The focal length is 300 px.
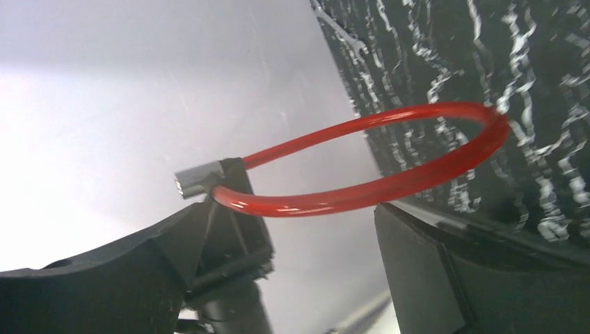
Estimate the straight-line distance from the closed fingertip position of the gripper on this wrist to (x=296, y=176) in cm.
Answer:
57.7

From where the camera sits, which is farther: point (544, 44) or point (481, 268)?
point (544, 44)

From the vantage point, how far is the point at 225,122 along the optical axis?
65.8cm

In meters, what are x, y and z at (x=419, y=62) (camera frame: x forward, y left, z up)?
(0.430, -0.178, 0.153)

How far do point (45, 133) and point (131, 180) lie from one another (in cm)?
16.9

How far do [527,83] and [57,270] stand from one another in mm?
399

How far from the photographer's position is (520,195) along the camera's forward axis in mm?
386

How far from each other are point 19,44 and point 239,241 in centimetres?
58.7

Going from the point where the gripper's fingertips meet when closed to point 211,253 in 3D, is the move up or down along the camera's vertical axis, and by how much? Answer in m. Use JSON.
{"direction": "down", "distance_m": 0.054}

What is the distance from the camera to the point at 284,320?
2.521 feet

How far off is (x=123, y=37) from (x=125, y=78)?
7.7 cm

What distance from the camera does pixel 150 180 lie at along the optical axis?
0.628 meters

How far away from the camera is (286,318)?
0.769 m

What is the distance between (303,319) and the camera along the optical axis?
78.5 centimetres

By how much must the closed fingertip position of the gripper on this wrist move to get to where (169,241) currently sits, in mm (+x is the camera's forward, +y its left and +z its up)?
(-45, 36, -7)

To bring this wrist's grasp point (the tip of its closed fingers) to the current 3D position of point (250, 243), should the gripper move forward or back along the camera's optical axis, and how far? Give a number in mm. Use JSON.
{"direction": "forward", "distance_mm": 119}

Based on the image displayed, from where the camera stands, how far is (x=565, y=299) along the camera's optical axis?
0.161ft

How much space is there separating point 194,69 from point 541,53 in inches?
22.33

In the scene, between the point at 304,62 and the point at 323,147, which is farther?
the point at 323,147

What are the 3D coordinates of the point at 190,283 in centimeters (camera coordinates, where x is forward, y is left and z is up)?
(12.5, 4.4, -4.7)

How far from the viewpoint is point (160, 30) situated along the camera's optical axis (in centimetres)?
59.5

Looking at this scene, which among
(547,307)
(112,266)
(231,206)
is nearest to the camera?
(547,307)

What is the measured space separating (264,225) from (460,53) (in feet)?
1.025

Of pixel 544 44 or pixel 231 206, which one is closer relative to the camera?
pixel 231 206

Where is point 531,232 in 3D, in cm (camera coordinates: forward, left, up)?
(40.0, -31.6, -8.3)

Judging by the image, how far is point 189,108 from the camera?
2.072 ft

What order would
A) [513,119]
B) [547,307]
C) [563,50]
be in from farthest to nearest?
[513,119]
[563,50]
[547,307]
